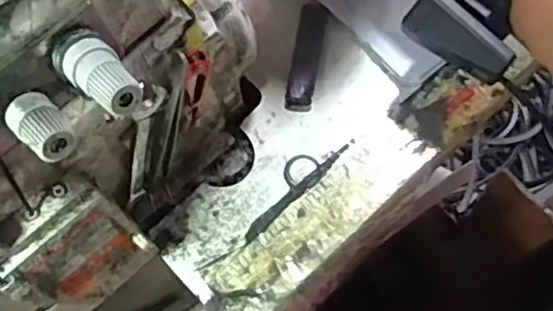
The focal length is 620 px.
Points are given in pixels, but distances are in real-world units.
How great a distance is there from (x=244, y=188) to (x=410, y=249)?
2.267 ft

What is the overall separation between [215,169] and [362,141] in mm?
109

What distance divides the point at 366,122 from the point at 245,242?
4.89 inches

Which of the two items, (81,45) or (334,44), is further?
(334,44)

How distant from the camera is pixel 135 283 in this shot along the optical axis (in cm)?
49.9

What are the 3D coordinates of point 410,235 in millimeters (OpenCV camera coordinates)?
(233, 141, 1063)

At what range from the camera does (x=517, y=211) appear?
61.7cm

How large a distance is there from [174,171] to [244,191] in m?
0.051

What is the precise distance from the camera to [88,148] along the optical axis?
1.097 feet

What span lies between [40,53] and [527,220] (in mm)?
498

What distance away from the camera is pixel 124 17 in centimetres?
29.6

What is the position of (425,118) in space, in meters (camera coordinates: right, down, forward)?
(0.108, -0.026, 0.449)

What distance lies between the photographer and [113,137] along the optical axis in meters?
0.345

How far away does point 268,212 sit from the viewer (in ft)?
1.425

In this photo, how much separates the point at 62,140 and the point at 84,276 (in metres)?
0.151

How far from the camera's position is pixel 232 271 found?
423 mm

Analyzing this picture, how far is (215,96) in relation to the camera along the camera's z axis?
0.413 meters

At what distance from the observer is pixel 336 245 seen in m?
0.422

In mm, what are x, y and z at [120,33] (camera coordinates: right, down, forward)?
(-74, -57, 299)
